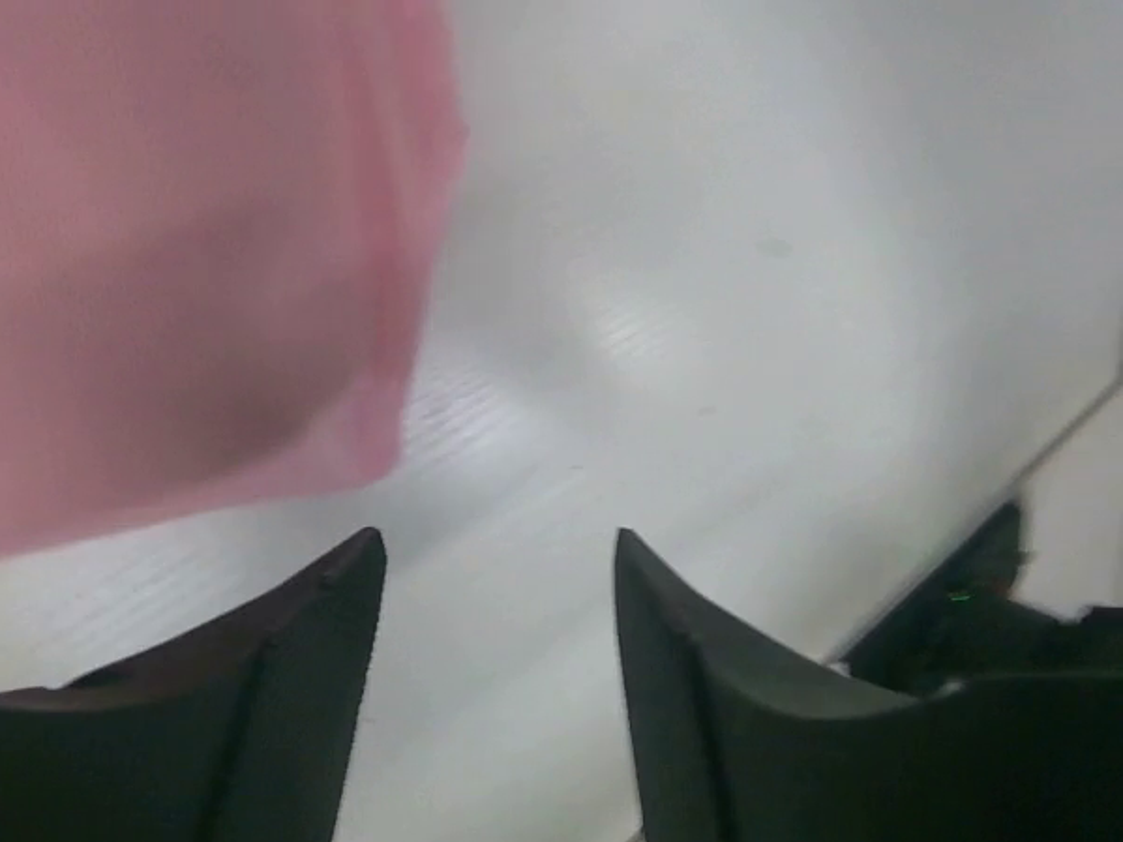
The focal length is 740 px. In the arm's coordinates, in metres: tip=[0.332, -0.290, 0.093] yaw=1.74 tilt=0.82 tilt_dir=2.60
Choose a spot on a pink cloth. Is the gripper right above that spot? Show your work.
Pink cloth: at (188, 195)
Going straight down, the gripper lands at: (340, 444)
Offset right in the image ≈ -0.034 m
Offset up in the image ≈ 0.068 m
Image right, in the arm's axes = (cos(yaw), sin(yaw)) = (cos(1.74), sin(1.74)) = (-0.168, 0.986)
Image up, in the arm's axes = (-sin(yaw), cos(yaw)) = (-0.986, -0.168)
Move = offset right × image right + offset up × image up = -0.034 × (-0.168, 0.986) + 0.068 × (-0.986, -0.168) = (-0.061, -0.045) m
Target = tip + move = (0.332, -0.290) + (-0.061, -0.045) = (0.271, -0.335) m
Length of the move = √((-0.061)² + (-0.045)²) = 0.076 m
Lined up (within 0.02 m)? 0.076 ≥ 0.02, so no
